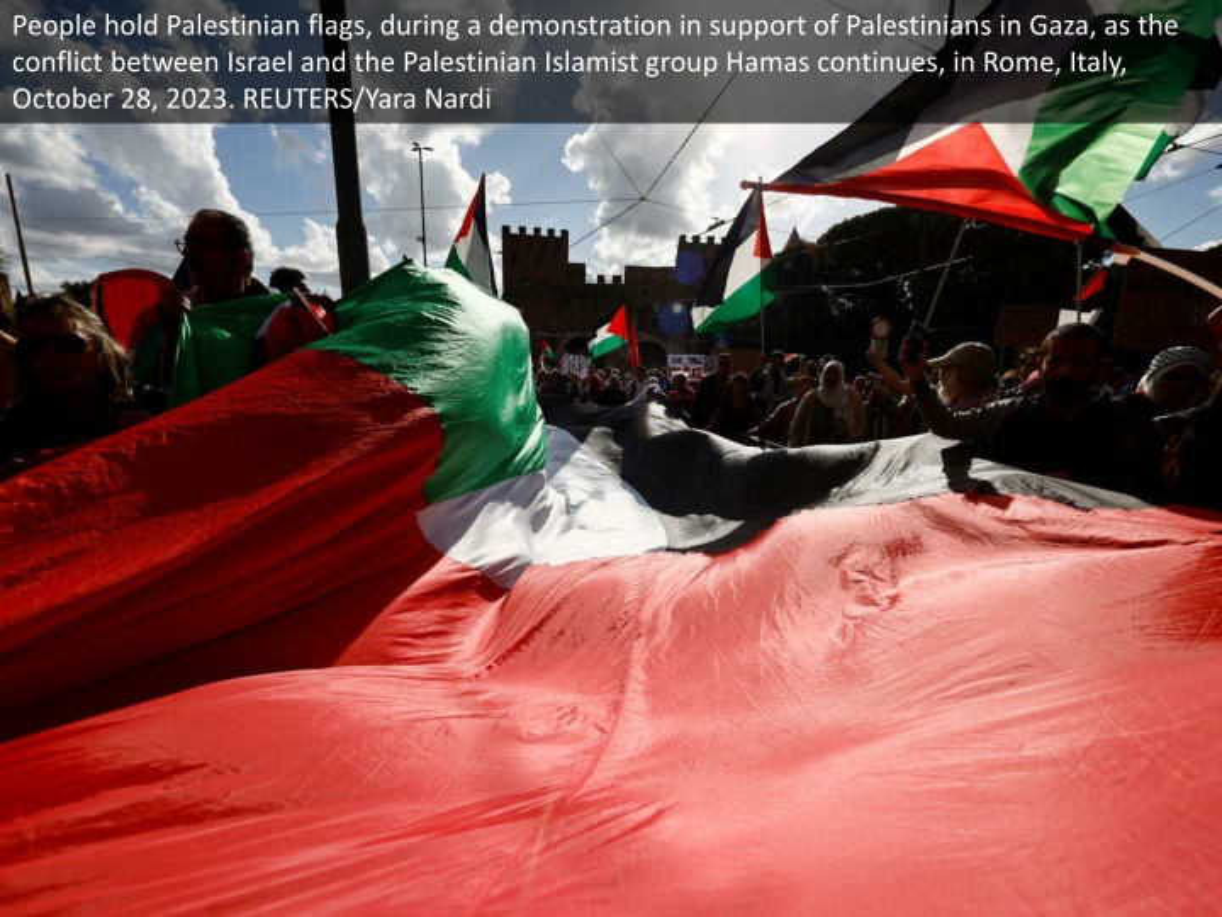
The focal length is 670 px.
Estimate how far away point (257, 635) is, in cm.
144.2
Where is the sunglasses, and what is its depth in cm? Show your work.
Pixel: (53, 342)
Edges: (17, 347), (89, 340)
Size in the image = sqrt((89 - 17)^2 + (347 - 340)^2) = 72 px
True size: about 16.6 cm
Distance = focal length * true size / size in the image = 670 * 16.6 / 72 = 154.5 cm
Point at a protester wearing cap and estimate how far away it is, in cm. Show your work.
Pixel: (1056, 421)
Edges: (903, 371), (1161, 449)
Size in the image = sqrt((1161 - 903)^2 + (449 - 371)^2) = 270 px
True size: about 76.9 cm
Distance = focal length * true size / size in the image = 670 * 76.9 / 270 = 190.8 cm
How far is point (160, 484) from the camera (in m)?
1.421
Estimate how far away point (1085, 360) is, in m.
1.889
